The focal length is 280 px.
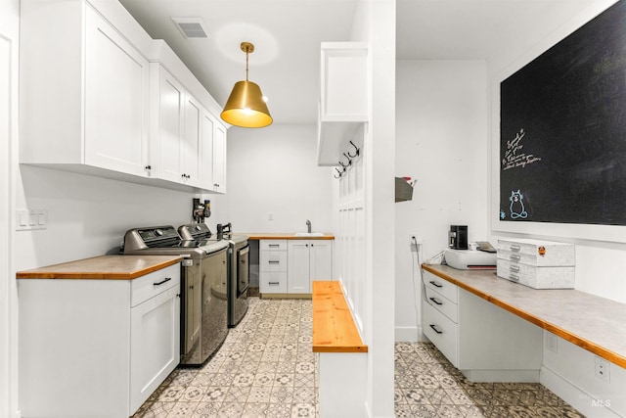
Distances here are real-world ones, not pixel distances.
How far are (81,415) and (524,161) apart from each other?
3.36 meters

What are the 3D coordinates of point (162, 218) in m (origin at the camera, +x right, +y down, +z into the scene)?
(-1.60, 0.10, 2.99)

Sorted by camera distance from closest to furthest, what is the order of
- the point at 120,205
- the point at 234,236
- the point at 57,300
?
the point at 57,300, the point at 120,205, the point at 234,236

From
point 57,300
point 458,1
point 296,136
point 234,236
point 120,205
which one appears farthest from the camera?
point 296,136

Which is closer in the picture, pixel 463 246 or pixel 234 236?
pixel 463 246

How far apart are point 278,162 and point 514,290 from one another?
146 inches

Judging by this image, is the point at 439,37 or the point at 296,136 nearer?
the point at 439,37

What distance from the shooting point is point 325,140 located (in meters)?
1.95

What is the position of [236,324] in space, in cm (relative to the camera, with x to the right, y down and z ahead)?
(-85, 127, 310)

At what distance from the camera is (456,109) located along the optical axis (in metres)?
2.69

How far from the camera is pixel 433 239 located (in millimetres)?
2688

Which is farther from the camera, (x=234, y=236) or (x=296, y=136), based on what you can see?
(x=296, y=136)

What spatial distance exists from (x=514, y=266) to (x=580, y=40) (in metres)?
1.47

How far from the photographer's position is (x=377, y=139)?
144cm

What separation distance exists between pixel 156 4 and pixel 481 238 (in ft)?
10.8

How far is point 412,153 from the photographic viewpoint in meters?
2.70

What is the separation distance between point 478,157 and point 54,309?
11.1 feet

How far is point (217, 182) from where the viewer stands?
11.8 ft

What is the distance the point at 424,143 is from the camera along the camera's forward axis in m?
2.70

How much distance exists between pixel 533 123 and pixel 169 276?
9.45 ft

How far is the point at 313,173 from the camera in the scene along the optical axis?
185 inches

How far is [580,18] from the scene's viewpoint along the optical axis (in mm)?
1727

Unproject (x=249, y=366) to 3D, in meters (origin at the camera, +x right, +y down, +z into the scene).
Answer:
(-0.51, 1.27, 2.26)
